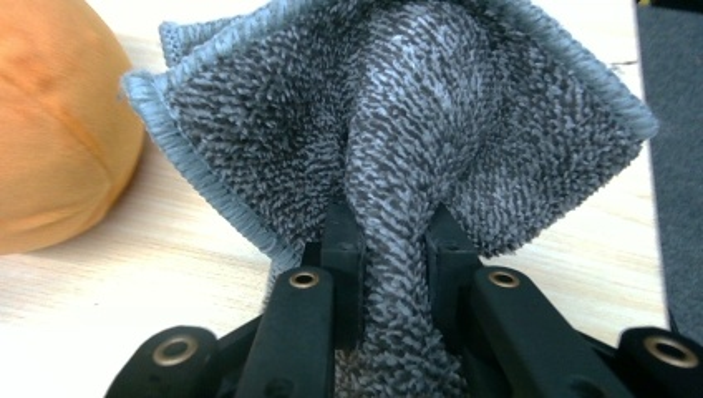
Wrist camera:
How far from the camera would you say the spot at (x=426, y=267) is? Use cm. Round it. Reply in plain English. Answer: By my estimate, the spot at (x=426, y=267) is 8 centimetres from the camera.
Looking at this photo, what's the depth of the grey terry cloth near (x=413, y=125)? Use cm. Round it. Reply in plain English. Answer: By my estimate, the grey terry cloth near (x=413, y=125) is 8 centimetres from the camera.
Along the camera's viewing axis, how much farther is the spot at (x=536, y=244) than the spot at (x=269, y=231)? Use cm. Round it. Reply in plain English. Answer: The depth of the spot at (x=536, y=244) minus the depth of the spot at (x=269, y=231) comes out to 6 centimetres.
What distance is the spot at (x=158, y=319) from the camera at? Use cm. Round it. Reply in plain English. Answer: The depth of the spot at (x=158, y=319) is 15 centimetres.
